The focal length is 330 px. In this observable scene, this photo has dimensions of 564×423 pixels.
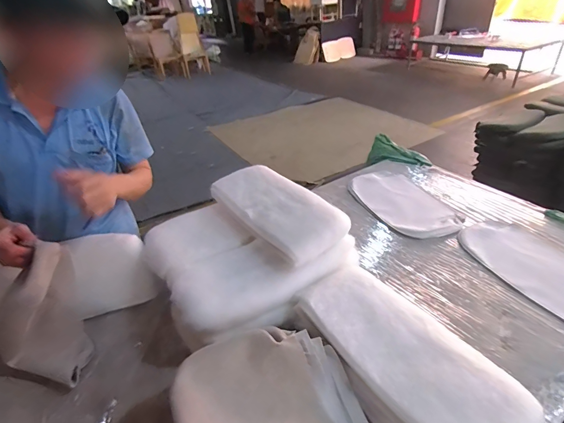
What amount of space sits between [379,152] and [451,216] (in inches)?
23.79

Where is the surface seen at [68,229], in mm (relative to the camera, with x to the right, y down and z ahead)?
(-574, 48, 901)

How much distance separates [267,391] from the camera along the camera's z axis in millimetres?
613

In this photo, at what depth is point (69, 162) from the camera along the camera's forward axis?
840mm

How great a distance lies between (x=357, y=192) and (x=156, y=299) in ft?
2.804

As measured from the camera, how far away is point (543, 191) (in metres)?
1.796

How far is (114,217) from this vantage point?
0.980m

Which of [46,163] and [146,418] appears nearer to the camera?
[146,418]

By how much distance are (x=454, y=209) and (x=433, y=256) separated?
292mm

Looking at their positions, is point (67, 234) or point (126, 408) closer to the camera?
point (126, 408)

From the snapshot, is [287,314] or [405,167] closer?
[287,314]

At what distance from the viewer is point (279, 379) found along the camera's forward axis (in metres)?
0.621

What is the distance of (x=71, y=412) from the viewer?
2.381 ft

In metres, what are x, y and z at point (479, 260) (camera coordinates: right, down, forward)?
(0.593, 0.149, 1.008)

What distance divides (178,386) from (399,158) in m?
1.409

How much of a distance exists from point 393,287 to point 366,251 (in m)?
0.166

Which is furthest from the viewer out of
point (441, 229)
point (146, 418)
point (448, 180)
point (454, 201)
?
point (448, 180)

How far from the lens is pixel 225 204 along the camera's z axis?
1.014 m

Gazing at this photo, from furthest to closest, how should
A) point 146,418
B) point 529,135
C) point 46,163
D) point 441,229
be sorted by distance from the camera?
point 529,135, point 441,229, point 46,163, point 146,418

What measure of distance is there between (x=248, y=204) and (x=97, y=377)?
1.860 feet

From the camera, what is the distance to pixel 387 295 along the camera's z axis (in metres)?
0.787

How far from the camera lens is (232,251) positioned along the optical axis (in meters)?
0.916

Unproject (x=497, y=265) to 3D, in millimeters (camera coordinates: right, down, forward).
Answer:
(632, 159, 984)
